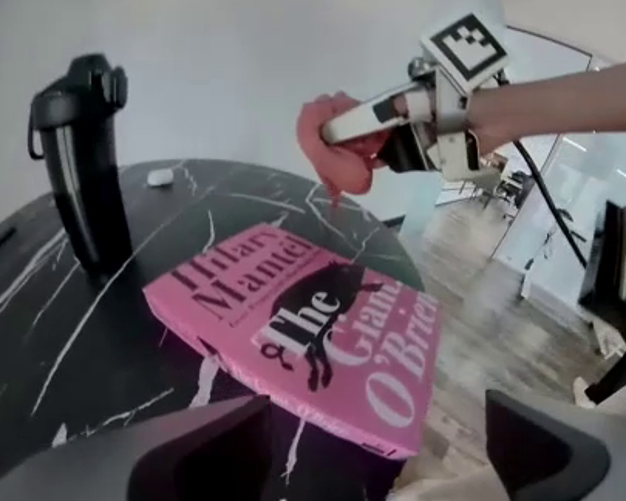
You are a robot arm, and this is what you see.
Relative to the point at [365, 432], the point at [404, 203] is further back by 173.2 centimeters.
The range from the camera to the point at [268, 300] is 19.3 centimeters.
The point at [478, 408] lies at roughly 76.5 centimeters from the camera.
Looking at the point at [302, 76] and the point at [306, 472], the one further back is the point at [302, 76].
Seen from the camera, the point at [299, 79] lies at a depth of 91.0 centimeters.
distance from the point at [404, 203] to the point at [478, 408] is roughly 160.0 centimeters
